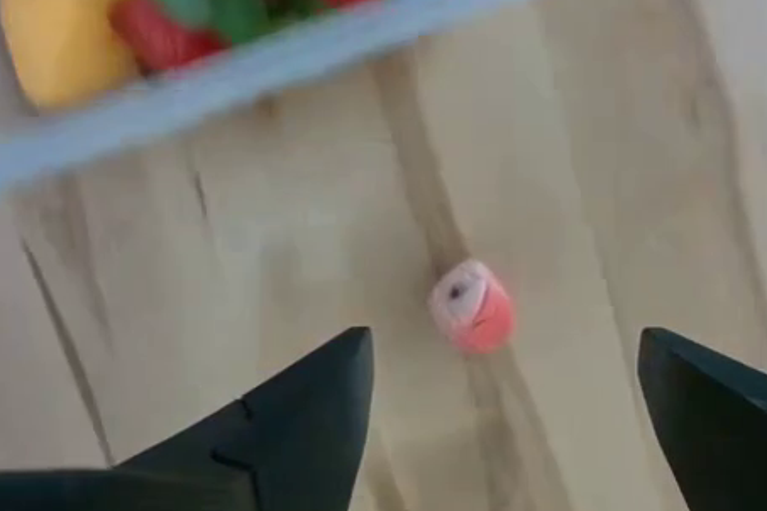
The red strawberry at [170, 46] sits 0.11 m from the gripper's fingertips.
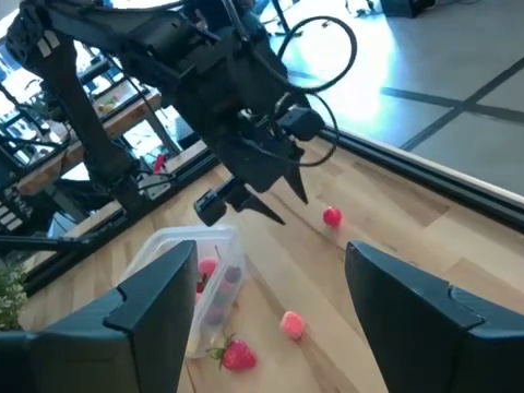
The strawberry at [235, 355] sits 0.30 m from the gripper's fingertips.
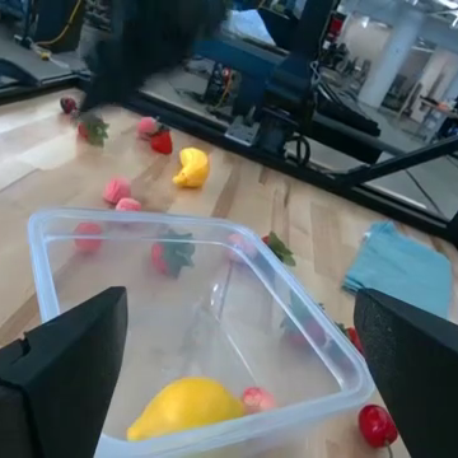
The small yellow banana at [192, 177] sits 0.44 m from the gripper's fingertips.
